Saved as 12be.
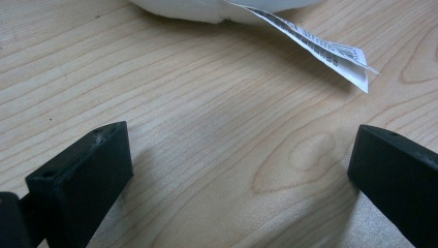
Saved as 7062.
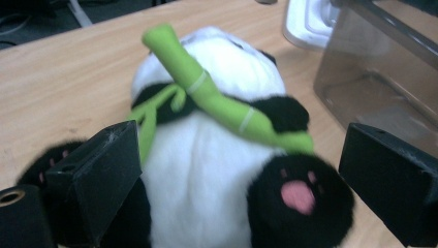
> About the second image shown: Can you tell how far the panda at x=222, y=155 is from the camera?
0.142 meters
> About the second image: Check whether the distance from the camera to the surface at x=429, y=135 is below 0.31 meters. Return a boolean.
true
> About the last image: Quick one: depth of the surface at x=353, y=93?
0.243 meters
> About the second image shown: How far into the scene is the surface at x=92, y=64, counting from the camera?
0.316 meters
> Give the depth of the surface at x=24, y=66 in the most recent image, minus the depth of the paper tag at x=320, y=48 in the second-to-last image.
0.197 meters
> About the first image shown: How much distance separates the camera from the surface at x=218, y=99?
0.111 meters
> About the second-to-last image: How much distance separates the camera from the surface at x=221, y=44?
0.126 meters
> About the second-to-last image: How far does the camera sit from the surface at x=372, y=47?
0.126 meters
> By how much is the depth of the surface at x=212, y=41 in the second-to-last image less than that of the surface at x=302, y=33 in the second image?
0.239 meters
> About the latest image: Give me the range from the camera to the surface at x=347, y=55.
0.237 meters
